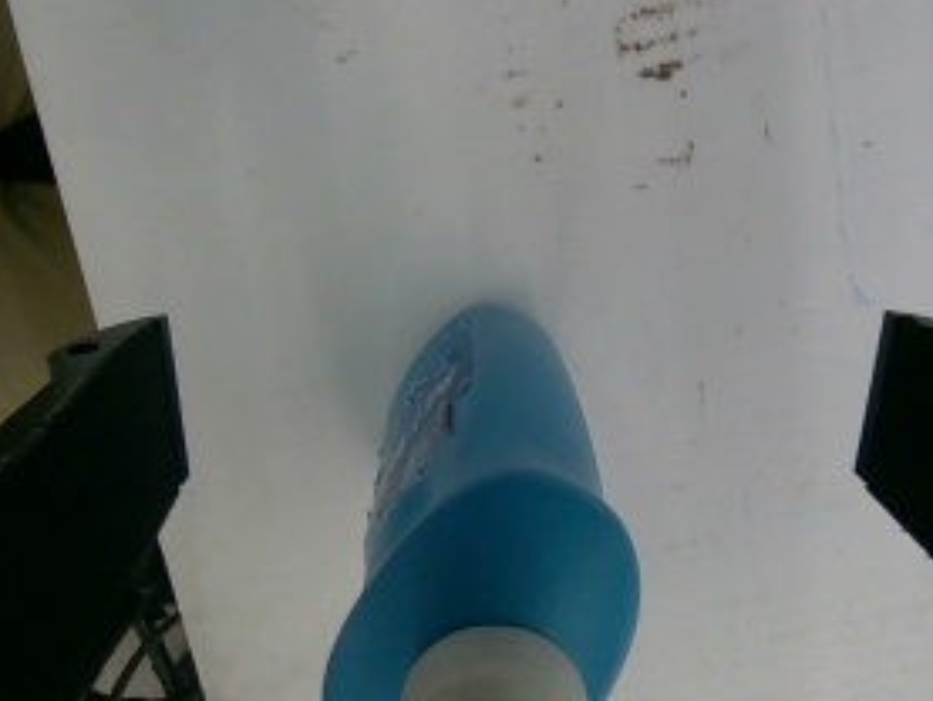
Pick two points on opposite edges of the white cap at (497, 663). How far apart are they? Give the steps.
True span ≈ 2.6 cm
Opposite edges: (419, 663), (570, 663)
Span in pixels = 570 - 419 = 151 px
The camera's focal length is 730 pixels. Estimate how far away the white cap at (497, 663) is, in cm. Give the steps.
Distance = focal length * true span / span in pixels = 730 * 2.6 / 151 = 12.6 cm
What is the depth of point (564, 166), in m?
0.28
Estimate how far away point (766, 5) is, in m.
0.27
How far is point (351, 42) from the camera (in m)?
0.28
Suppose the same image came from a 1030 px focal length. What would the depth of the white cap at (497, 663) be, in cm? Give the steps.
Distance = focal length * true span / span in pixels = 1030 * 2.6 / 151 = 17.7 cm
